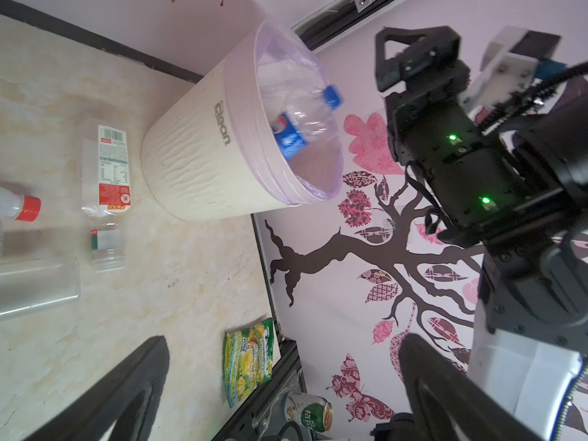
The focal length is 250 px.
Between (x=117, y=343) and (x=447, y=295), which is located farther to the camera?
(x=447, y=295)

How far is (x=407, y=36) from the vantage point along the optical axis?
0.236m

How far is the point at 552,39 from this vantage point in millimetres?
215

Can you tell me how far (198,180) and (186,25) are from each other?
13.50 inches

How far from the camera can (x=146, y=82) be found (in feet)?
1.549

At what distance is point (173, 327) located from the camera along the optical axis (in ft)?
1.471

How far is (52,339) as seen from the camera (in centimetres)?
31.2

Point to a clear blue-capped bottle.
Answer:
(301,128)

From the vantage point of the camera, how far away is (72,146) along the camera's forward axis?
0.355 meters

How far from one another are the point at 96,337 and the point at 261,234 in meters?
0.473

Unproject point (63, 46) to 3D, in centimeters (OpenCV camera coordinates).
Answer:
(-36.3, -25.6, 36.0)

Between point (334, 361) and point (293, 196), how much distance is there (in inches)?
21.53

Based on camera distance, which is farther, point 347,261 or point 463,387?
point 347,261

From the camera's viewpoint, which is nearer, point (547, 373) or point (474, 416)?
point (474, 416)

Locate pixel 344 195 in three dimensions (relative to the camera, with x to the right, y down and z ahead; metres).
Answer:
(0.124, -0.060, 0.619)

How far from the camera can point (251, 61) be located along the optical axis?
0.905 feet

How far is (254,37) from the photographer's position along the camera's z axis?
11.21 inches

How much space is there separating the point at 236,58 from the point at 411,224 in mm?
461
